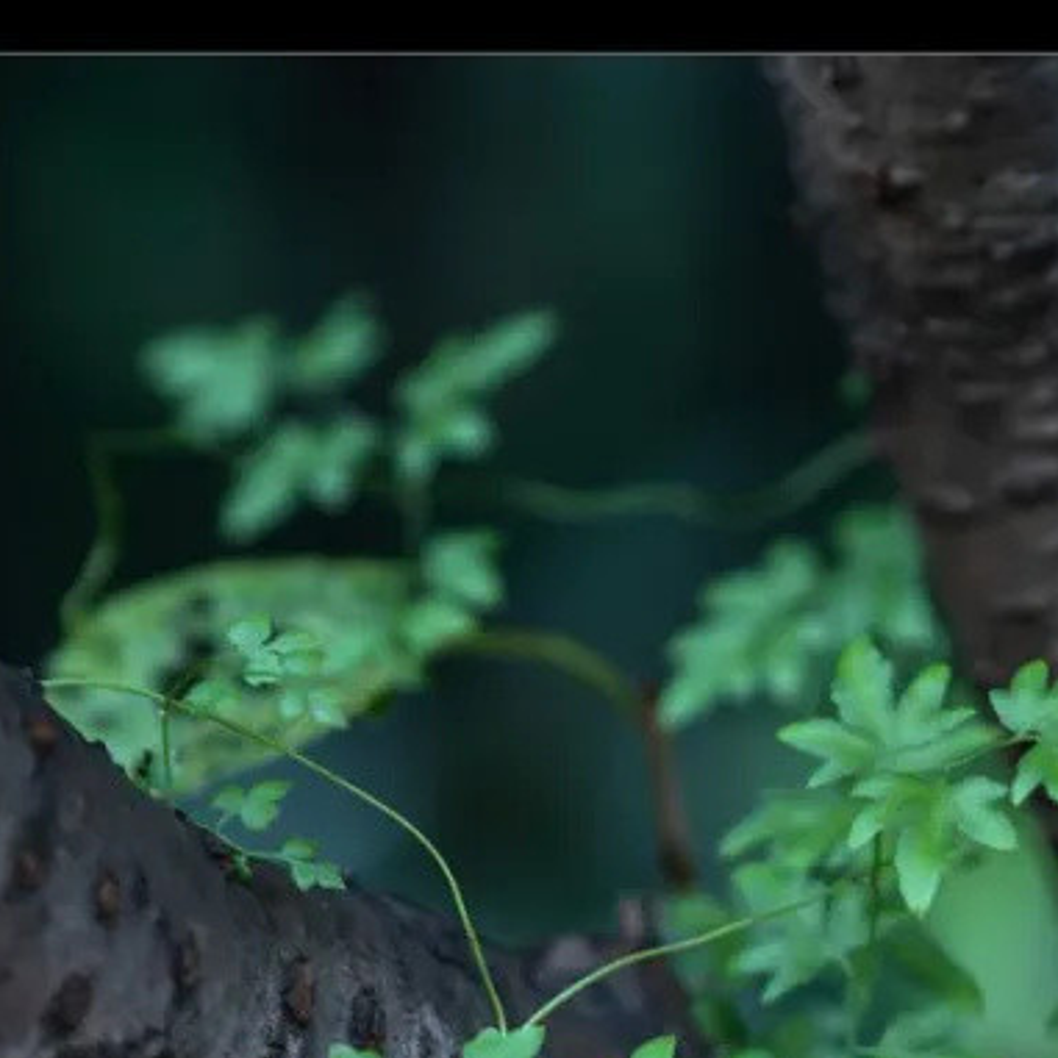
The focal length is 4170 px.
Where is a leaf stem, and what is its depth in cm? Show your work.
Pixel: (340, 784)
Edges: (51, 676), (501, 1001)
Size in pixels = sqrt((501 - 51)^2 + (1001 - 676)^2) = 555 px
Real size ≈ 7.5 cm
Distance from the camera = focal length * real size / size in pixels = 4170 * 7.5 / 555 = 56.4 cm
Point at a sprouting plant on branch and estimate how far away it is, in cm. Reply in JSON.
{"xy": [815, 1037], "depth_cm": 65.0}
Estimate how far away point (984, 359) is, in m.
0.656
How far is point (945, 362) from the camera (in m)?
0.658
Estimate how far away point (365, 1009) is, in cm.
57.1
